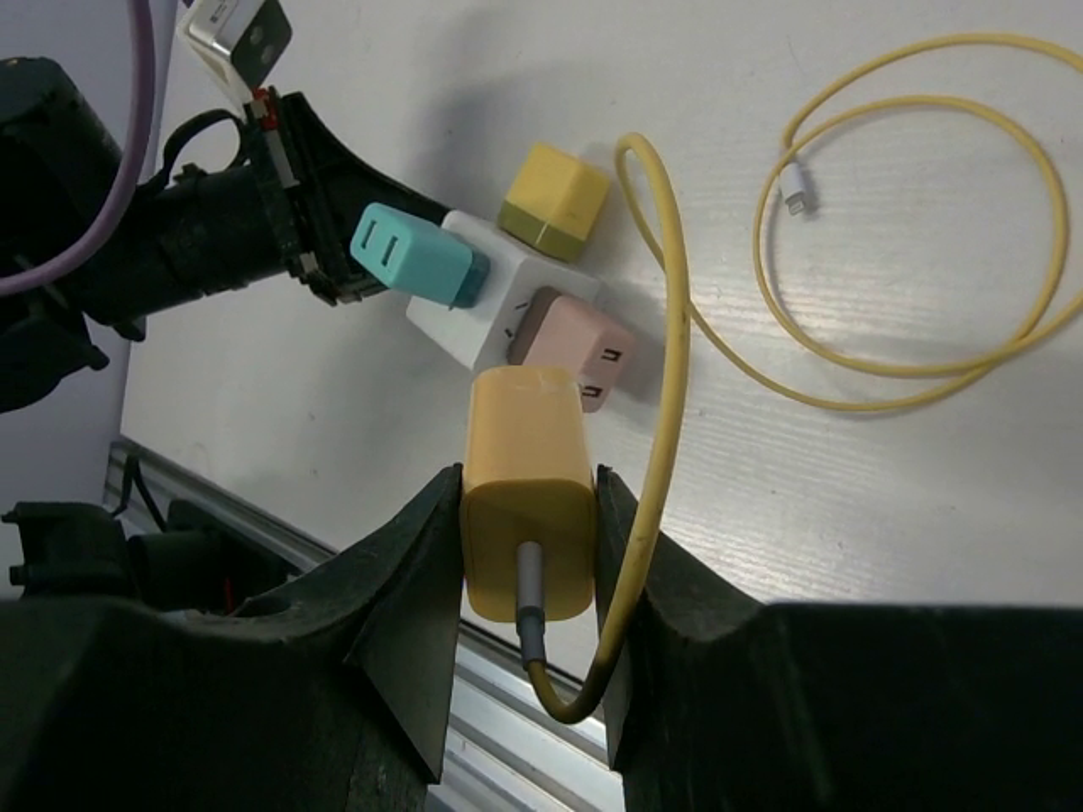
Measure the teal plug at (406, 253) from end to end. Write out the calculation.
Actual span ~ 5.8 cm
Endpoints: (355, 235), (483, 281)
Span in pixels = sqrt((483 - 355)**2 + (281 - 235)**2) = 136 px
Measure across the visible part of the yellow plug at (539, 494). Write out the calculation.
Actual span ~ 2.4 cm
Endpoints: (464, 494), (593, 494)
Span in pixels = 593 - 464 = 129 px
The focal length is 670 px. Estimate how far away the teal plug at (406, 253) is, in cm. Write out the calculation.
Distance from the camera = focal length * actual span / span in pixels = 670 * 5.8 / 136 = 28.6 cm
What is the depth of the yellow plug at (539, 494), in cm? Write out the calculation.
Distance from the camera = focal length * actual span / span in pixels = 670 * 2.4 / 129 = 12.5 cm
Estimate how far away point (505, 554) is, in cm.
9.8
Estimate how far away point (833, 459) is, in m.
0.253
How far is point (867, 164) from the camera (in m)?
0.251
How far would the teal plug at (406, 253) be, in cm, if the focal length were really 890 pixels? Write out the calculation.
Distance from the camera = focal length * actual span / span in pixels = 890 * 5.8 / 136 = 38.0 cm
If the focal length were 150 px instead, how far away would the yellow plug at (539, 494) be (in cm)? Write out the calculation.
Distance from the camera = focal length * actual span / span in pixels = 150 * 2.4 / 129 = 2.8 cm
